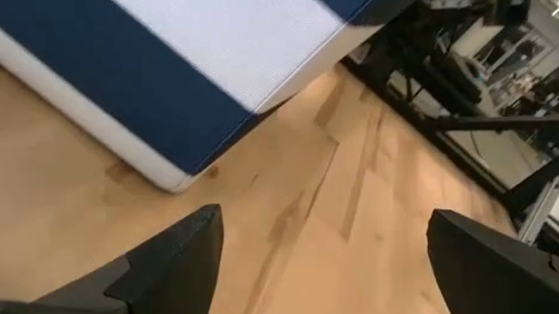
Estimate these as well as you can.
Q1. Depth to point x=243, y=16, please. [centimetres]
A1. 19.3 cm

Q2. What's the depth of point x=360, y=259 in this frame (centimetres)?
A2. 31.5 cm

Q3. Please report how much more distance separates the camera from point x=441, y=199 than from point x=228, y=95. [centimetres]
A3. 29.2 cm

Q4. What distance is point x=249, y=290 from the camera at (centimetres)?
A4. 23.3 cm

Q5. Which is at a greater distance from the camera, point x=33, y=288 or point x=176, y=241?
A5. point x=33, y=288

